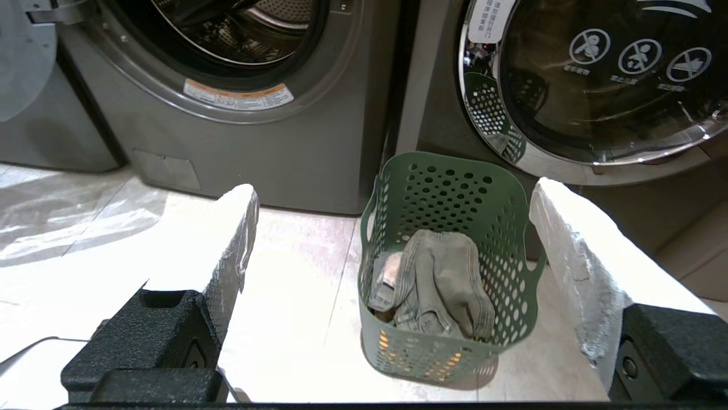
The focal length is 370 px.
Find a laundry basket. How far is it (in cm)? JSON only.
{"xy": [441, 194], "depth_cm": 84.0}
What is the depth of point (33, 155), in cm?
102.2
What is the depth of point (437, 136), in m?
0.761
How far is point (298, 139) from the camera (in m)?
0.838
